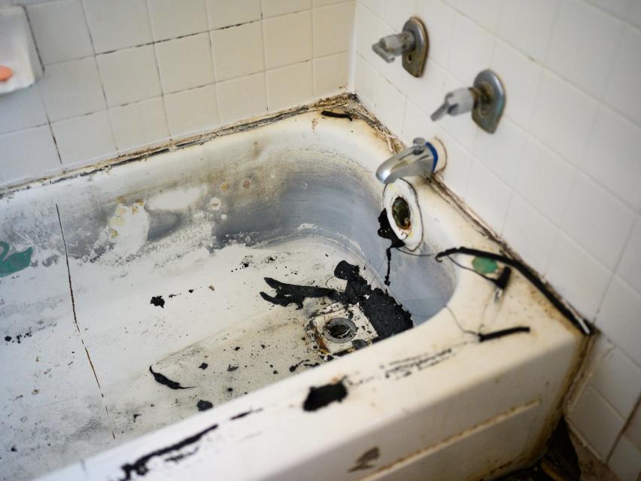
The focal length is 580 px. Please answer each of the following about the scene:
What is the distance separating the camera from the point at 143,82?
139 cm

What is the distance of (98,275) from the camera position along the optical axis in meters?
1.55

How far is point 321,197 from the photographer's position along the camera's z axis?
1.69 metres

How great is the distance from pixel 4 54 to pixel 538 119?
3.48ft

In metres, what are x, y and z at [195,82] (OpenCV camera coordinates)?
(-0.32, -0.40, 1.45)

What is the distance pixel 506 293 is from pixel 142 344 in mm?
950

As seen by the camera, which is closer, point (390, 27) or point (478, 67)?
point (478, 67)

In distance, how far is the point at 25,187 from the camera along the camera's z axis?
4.56 ft

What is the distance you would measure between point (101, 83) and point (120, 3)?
0.63 feet

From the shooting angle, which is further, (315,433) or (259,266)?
(259,266)

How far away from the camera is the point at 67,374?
1465 millimetres

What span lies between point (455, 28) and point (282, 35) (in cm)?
50

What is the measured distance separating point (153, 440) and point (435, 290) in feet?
2.34

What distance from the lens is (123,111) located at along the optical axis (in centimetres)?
141

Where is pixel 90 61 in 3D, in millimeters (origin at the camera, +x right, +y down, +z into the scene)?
(-522, -407, 1300)

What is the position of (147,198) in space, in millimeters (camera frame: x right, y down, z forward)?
(-457, -111, 1517)

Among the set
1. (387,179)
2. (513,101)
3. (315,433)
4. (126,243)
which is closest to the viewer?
(315,433)

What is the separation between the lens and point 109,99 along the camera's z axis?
137 cm

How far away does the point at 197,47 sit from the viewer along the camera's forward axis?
1.39 m

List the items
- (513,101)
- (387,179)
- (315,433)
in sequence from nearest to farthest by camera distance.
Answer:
(315,433), (513,101), (387,179)

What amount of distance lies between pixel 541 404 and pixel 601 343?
18 cm

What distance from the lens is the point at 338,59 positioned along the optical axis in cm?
161
